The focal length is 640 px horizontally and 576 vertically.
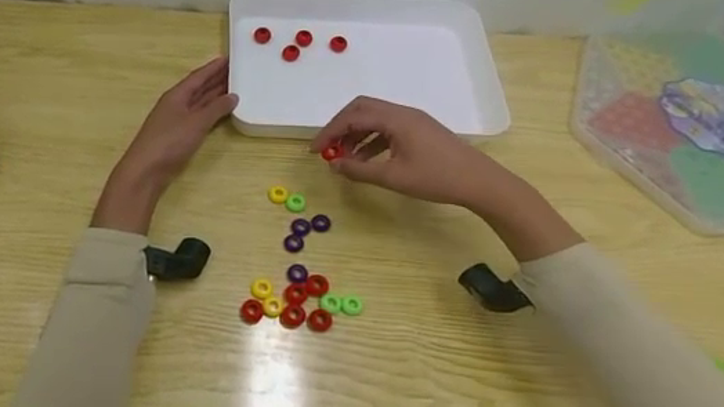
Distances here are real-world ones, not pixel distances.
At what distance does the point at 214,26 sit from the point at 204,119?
0.190m

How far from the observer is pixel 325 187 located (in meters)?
0.612

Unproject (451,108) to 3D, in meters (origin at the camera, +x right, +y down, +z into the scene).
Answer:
(0.094, -0.112, 0.712)

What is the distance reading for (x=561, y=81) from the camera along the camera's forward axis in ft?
2.487

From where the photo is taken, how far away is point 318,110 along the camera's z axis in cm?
69.6

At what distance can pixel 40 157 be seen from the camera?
548 millimetres

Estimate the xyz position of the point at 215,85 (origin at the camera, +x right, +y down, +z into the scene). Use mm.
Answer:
(-136, -121, 591)

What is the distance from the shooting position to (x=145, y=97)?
600 mm

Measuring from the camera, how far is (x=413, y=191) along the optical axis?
50.4 centimetres

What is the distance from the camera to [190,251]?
523 mm

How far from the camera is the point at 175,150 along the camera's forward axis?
507mm

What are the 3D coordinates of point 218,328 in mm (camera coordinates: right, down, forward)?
(-115, 112, 531)

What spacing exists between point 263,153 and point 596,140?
1.108 feet

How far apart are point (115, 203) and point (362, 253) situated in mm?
225

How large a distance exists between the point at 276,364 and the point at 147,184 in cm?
18.6

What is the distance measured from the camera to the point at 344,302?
56.6 centimetres
